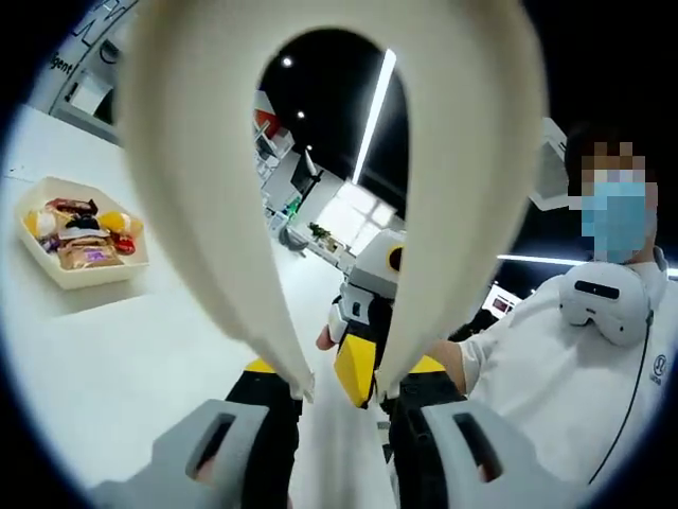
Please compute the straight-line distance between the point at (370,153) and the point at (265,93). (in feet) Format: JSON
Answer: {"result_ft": 7.9}
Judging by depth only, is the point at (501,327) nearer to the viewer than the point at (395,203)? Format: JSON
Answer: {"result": true}
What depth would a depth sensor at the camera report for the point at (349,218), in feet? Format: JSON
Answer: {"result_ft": 17.0}
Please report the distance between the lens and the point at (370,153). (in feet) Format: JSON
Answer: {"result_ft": 13.3}
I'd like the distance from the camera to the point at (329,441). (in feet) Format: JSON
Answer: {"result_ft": 0.5}
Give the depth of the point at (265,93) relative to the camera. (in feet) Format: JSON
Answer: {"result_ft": 10.6}
